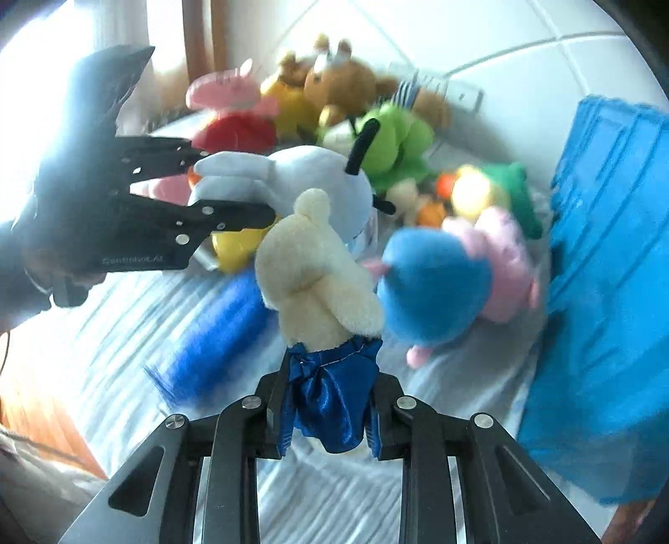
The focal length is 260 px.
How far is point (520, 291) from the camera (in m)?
0.189
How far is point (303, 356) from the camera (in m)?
0.096
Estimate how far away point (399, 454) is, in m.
0.063
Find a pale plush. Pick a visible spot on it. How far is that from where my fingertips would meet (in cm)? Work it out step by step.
Where the fingertips would meet: at (331, 357), depth ≈ 12.9 cm
Pale plush: at (324, 299), depth ≈ 9.5 cm
Ahead = object depth - fingertip depth = 9.5 - 12.9 = -3.4 cm
Right of the fingertips ≈ -0.3 cm
Down from the fingertips ≈ -3.1 cm
Straight-line distance = √(ahead² + right² + down²) = √((-3.4)² + (-0.3)² + (-3.1)²) = 4.6 cm
